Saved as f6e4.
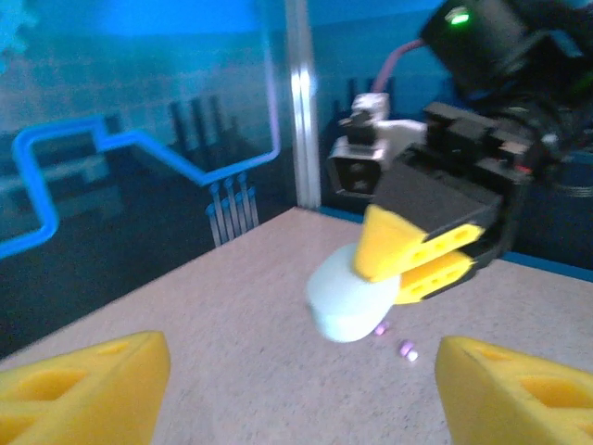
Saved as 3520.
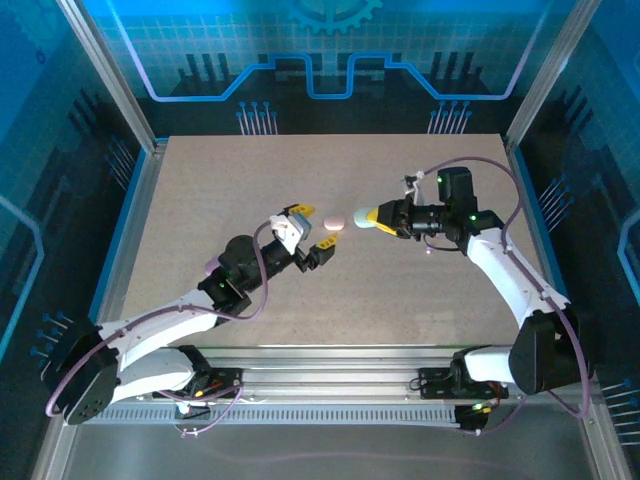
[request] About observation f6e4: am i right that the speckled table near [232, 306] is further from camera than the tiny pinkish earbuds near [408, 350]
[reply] Yep.
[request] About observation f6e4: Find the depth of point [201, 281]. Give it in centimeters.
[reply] Roughly 63.9cm.
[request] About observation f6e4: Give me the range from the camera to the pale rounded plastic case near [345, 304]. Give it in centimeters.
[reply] Roughly 17.4cm.
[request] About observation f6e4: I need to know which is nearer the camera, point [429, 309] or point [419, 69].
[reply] Point [429, 309].
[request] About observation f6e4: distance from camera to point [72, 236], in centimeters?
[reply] Roughly 53.9cm.
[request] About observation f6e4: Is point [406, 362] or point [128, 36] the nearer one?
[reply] Point [406, 362].
